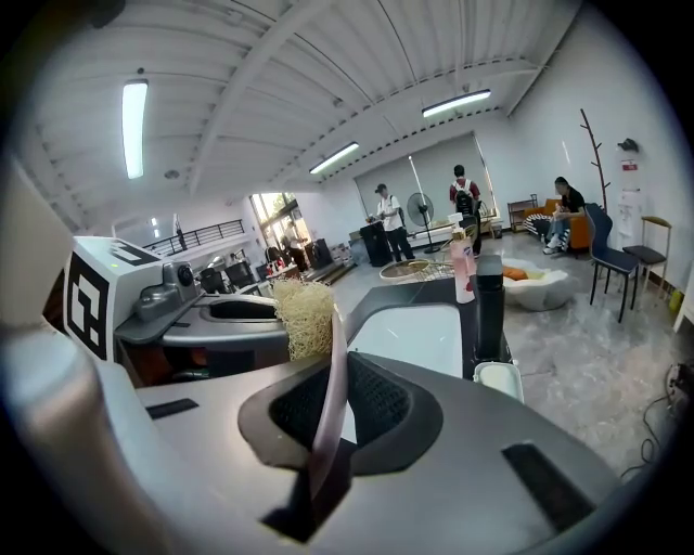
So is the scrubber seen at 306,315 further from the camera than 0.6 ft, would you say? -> no
